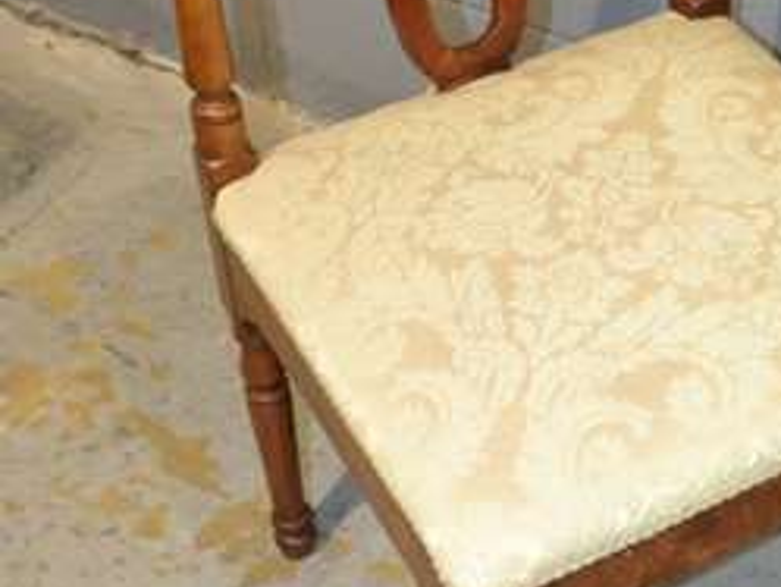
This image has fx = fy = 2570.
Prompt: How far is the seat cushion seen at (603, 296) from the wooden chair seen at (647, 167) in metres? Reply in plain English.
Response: As the crow flies, the seat cushion seen at (603, 296) to the wooden chair seen at (647, 167) is 0.13 metres.

